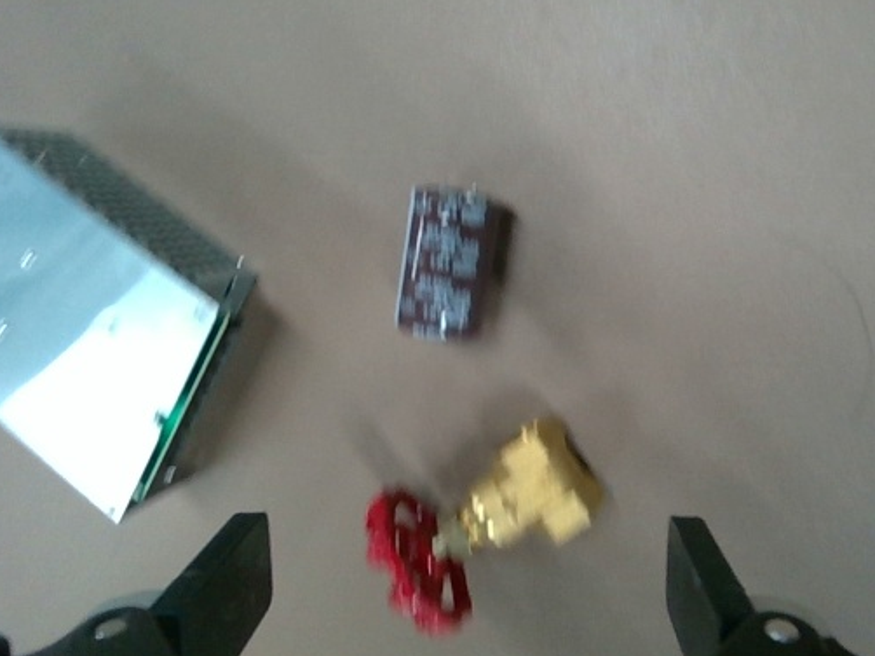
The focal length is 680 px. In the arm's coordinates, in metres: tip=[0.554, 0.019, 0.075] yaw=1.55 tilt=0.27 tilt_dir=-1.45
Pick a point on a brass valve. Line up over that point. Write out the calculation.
Brass valve: at (532, 491)
Spot straight below the gripper: (524, 468)
Gap right in the picture: about 0.002 m
Gap up in the picture: about -0.008 m
Picture right, in the arm's axes = (cos(yaw), sin(yaw)) = (cos(1.55), sin(1.55)) = (0.021, 1.000)
Picture up, in the arm's axes = (-sin(yaw), cos(yaw)) = (-1.000, 0.021)
Move = gap right * picture right + gap up * picture up = 0.002 * (0.021, 1.000) + (-0.008) * (-1.000, 0.021) = (0.008, 0.002) m
Target = tip + move = (0.554, 0.019) + (0.008, 0.002) = (0.562, 0.021) m
Distance to move = sqrt(0.008^2 + 0.002^2) = 0.008 m
Already lined up (within 0.02 m)? 0.008 < 0.02, so yes
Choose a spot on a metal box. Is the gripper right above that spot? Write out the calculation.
Metal box: at (79, 351)
Spot straight below the gripper: (524, 468)
Gap right in the picture: about -0.163 m
Gap up in the picture: about 0.035 m
Picture right, in the arm's axes = (cos(yaw), sin(yaw)) = (cos(1.55), sin(1.55)) = (0.021, 1.000)
Picture up, in the arm's axes = (-sin(yaw), cos(yaw)) = (-1.000, 0.021)
Move = gap right * picture right + gap up * picture up = -0.163 * (0.021, 1.000) + 0.035 * (-1.000, 0.021) = (-0.038, -0.162) m
Target = tip + move = (0.554, 0.019) + (-0.038, -0.162) = (0.516, -0.143) m
Distance to move = sqrt((-0.038)^2 + (-0.162)^2) = 0.166 m
Lined up (within 0.02 m)? 0.166 >= 0.02, so no
